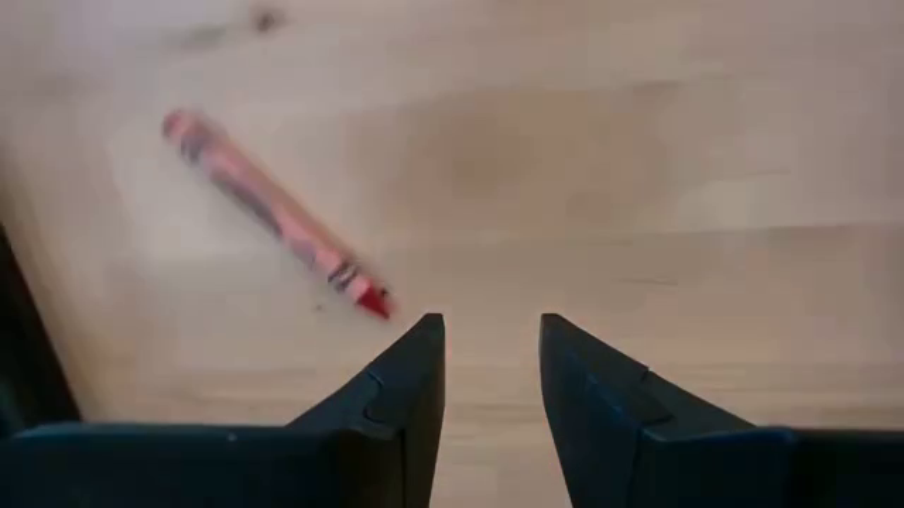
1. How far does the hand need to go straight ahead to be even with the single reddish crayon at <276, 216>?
2.0 in.
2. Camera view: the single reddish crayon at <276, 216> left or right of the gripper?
Left.
